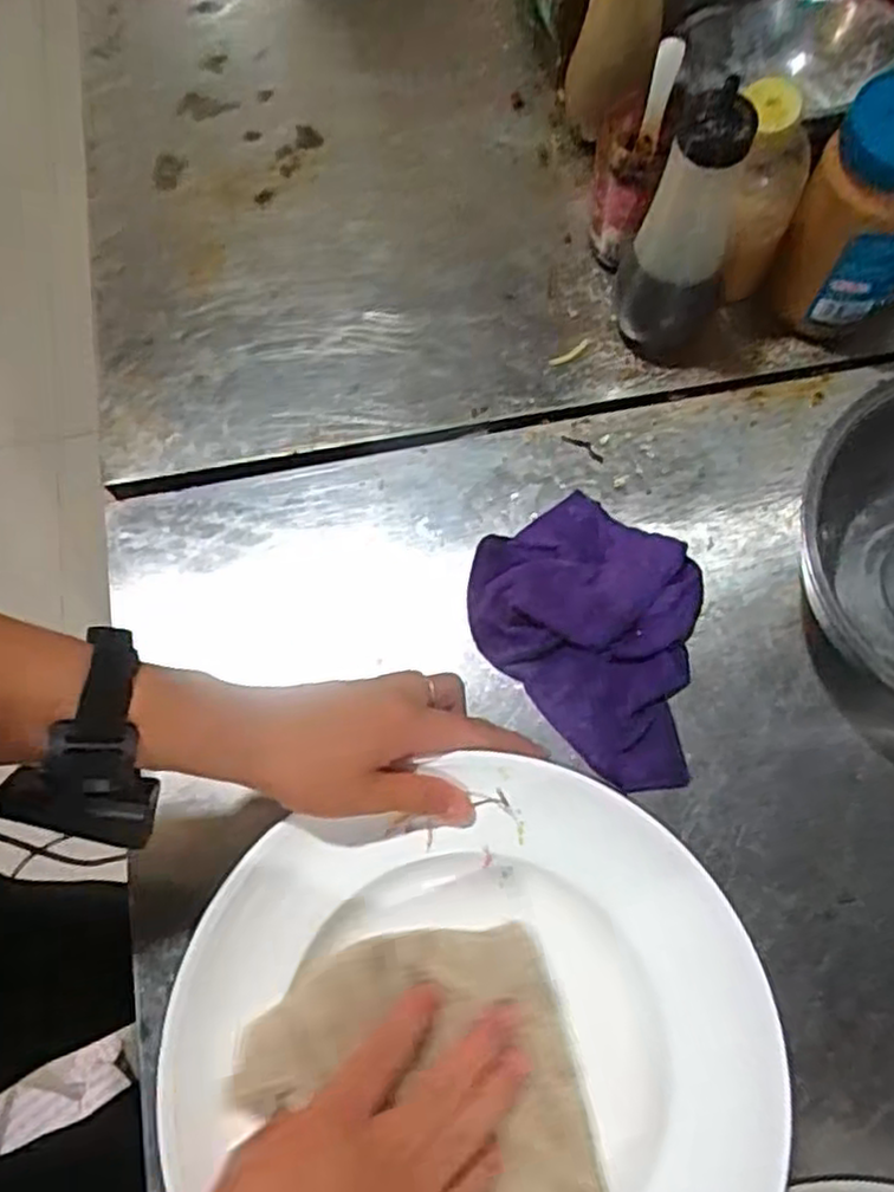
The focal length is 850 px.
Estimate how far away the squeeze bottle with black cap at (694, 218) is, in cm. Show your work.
Edges: (731, 76), (669, 362)
Actual span parallel to the image plane: about 20.0 cm
Span in the image = sqrt((731 - 669)^2 + (362 - 76)^2) = 293 px
Distance from the camera = focal length * actual span / span in the image = 850 * 20.0 / 293 = 58.0 cm
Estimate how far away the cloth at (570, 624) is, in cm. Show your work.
Edges: (591, 499), (593, 771)
Actual span parallel to the image plane: about 19.0 cm
Span in the image = sqrt((593 - 591)^2 + (771 - 499)^2) = 272 px
Distance from the camera = focal length * actual span / span in the image = 850 * 19.0 / 272 = 59.4 cm
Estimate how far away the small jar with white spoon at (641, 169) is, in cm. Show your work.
Edges: (660, 42), (614, 271)
Actual span parallel to the image plane: about 17.5 cm
Span in the image = sqrt((660 - 614)^2 + (271 - 42)^2) = 234 px
Distance from the camera = focal length * actual span / span in the image = 850 * 17.5 / 234 = 63.6 cm
